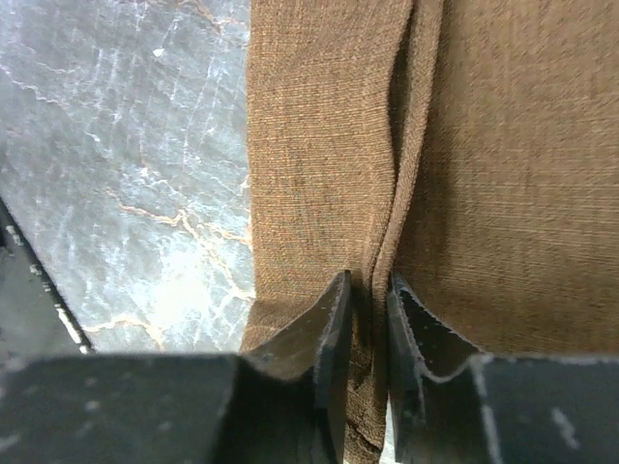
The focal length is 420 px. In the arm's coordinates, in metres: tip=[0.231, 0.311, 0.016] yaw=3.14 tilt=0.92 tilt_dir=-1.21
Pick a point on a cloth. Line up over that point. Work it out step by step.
Cloth: at (518, 149)
Spot straight below the gripper: (368, 280)
Offset right in the picture: about 0.049 m
Offset up in the picture: about 0.044 m
Picture right, in the arm's axes = (cos(yaw), sin(yaw)) = (cos(3.14), sin(3.14)) = (-1.000, 0.002)
Picture up, in the arm's axes = (-sin(yaw), cos(yaw)) = (-0.002, -1.000)
Move = offset right * picture right + offset up * picture up = 0.049 * (-1.000, 0.002) + 0.044 * (-0.002, -1.000) = (-0.049, -0.044) m
New position = tip + move = (0.231, 0.311) + (-0.049, -0.044) = (0.182, 0.267) m
Distance to move = sqrt((-0.049)^2 + (-0.044)^2) = 0.066 m
Already lined up (within 0.02 m)? 0.066 >= 0.02, so no
